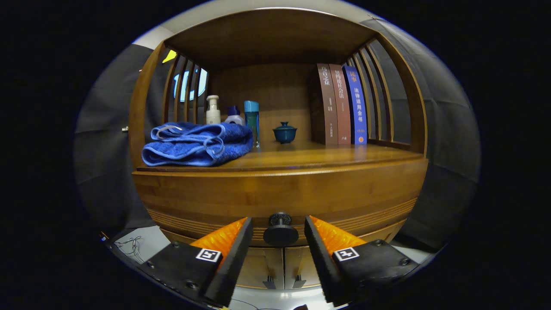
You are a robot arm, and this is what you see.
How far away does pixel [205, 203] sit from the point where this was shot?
0.142 m.
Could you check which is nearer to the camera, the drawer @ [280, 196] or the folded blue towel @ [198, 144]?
The drawer.
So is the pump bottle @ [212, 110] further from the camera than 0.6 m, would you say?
No.
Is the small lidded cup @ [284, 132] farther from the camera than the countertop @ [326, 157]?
Yes.
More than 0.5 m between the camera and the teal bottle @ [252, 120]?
No.
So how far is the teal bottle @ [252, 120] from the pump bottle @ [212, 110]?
0.126 m.
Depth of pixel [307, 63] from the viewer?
0.411 m.
